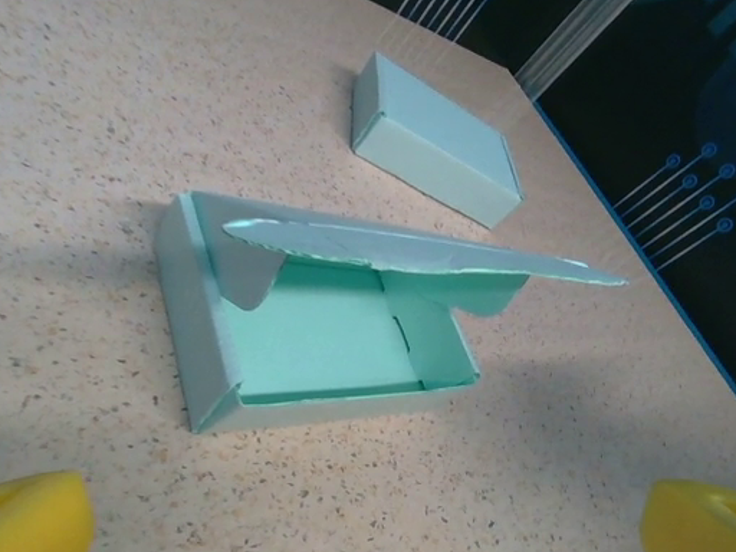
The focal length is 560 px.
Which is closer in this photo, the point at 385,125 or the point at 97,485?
the point at 97,485

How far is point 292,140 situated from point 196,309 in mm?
212

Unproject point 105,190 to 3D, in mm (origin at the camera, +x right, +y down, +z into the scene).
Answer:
(-135, -44, 285)

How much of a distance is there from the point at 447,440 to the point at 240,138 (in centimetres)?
23.7

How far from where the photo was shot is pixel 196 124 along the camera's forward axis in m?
0.360

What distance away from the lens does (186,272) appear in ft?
0.810

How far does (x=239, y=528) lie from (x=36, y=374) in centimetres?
9.9

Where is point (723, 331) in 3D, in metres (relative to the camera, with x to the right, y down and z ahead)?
(0.438, 0.068, 0.689)

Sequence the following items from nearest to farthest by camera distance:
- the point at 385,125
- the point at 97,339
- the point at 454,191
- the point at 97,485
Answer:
the point at 97,485 → the point at 97,339 → the point at 385,125 → the point at 454,191

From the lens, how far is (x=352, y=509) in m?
0.255

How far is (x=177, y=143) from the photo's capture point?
1.111ft

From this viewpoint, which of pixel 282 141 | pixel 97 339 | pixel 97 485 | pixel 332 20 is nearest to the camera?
pixel 97 485

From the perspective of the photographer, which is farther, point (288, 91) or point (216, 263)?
point (288, 91)

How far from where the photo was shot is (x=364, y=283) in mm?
359

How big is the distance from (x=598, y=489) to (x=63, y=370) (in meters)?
0.335

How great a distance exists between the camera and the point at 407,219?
441 mm

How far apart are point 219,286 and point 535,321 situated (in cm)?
30.5

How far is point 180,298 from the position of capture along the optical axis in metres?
0.250

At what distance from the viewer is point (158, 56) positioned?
1.251 feet

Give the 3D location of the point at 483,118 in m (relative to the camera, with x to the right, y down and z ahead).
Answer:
(0.141, -0.191, 0.692)

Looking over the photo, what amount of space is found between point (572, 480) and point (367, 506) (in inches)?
6.76

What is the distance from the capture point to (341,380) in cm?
29.8

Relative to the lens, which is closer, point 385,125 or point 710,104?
point 385,125
